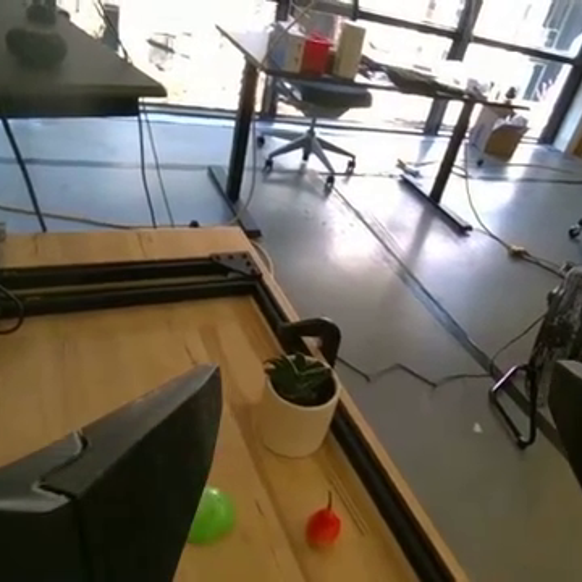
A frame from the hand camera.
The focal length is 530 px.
In image terms, the vertical direction the white pot seen at (291, 422) must move to reach the small red fruit seen at (324, 524) is down.
In the image, the sideways direction toward the small red fruit seen at (324, 524) for the gripper is left.
